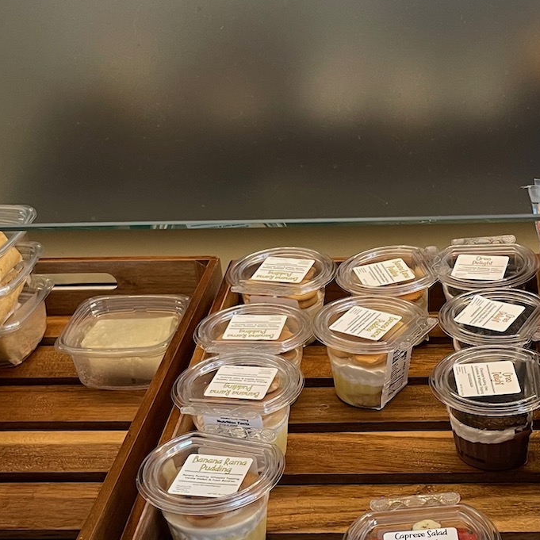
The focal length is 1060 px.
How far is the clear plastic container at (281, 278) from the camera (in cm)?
152.1
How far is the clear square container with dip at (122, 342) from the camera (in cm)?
144.1
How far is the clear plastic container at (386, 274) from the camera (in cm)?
150.9
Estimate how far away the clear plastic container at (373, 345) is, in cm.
135.4
